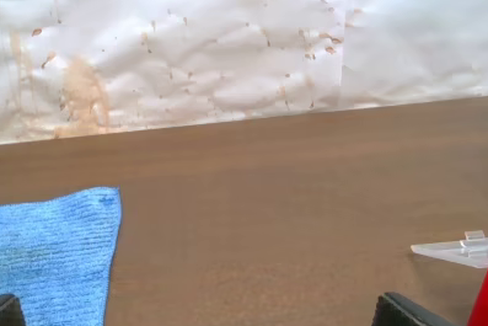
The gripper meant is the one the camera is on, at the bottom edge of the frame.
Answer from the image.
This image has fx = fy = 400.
Measured only along the gripper's pointing direction, how far away from the fingertips is the cloth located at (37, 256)? -> approx. 8.5 in
Should the hand be moved left or right to match up with the cloth? -> left
